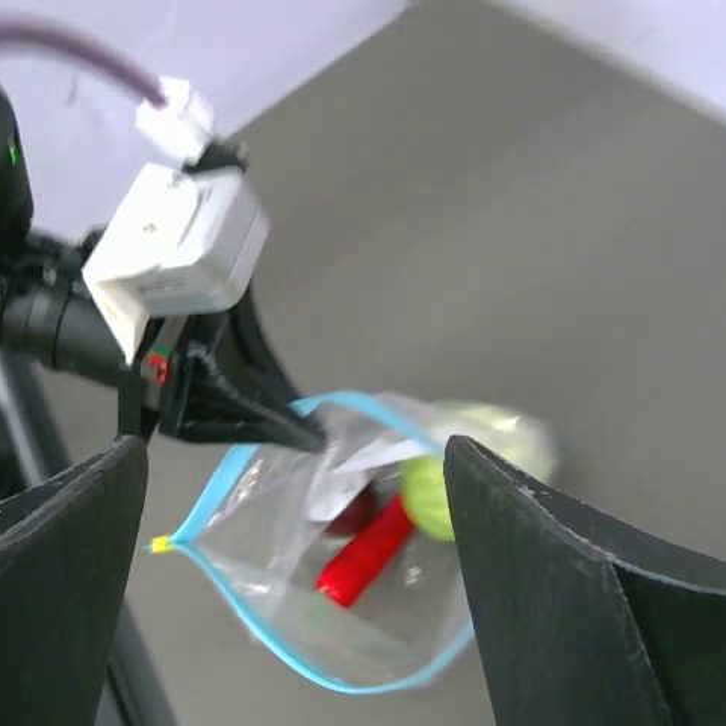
Q1. Which way should the end effector shift to line up with the open bag at (x=282, y=583), left or right?
A1. left

Q2. Does the TCP fall short of the open bag at (x=282, y=583) after 0.03 meters along its heading? True or false?
A2. True

Q3. Sideways adjustment for the chili at (x=365, y=558)? In metres, please. Digits only. Positive means left.
A3. -0.043

Q4. How much approach distance remains between the fingertips and the chili at (x=365, y=558)? In metres, please. Digits only.
A4. 0.085

